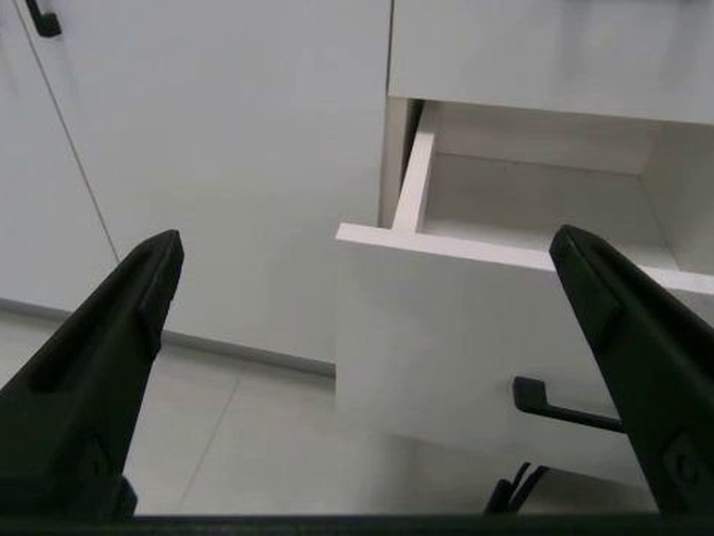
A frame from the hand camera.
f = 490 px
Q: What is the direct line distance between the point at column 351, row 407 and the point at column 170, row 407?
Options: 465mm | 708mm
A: 465mm
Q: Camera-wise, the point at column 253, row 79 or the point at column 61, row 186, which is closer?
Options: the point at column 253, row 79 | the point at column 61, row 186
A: the point at column 253, row 79
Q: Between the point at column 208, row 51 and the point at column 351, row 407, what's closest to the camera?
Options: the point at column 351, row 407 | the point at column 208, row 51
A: the point at column 351, row 407
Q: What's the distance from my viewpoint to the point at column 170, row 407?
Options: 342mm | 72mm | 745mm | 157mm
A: 745mm
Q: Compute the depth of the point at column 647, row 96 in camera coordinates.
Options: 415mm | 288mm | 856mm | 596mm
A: 415mm
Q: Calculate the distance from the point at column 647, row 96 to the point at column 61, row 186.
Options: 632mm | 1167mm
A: 632mm
